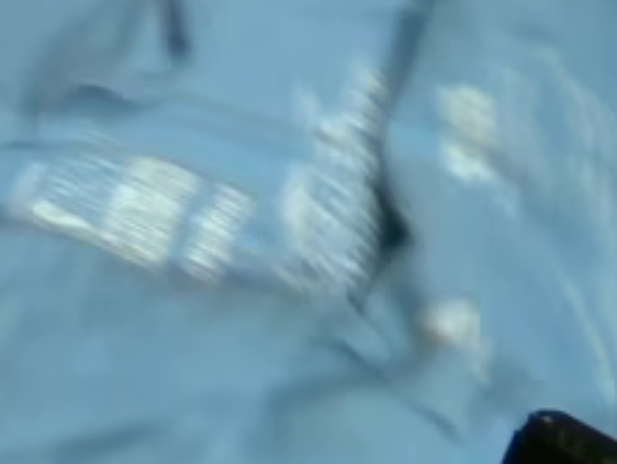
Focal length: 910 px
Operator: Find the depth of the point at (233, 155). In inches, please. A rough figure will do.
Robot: 14 inches
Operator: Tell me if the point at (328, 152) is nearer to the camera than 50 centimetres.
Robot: Yes
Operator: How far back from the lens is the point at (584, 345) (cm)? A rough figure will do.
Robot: 41 centimetres
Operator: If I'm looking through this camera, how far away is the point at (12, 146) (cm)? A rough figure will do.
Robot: 31 centimetres
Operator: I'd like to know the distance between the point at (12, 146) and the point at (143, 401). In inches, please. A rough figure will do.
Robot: 4 inches
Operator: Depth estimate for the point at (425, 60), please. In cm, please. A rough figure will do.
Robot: 40 centimetres
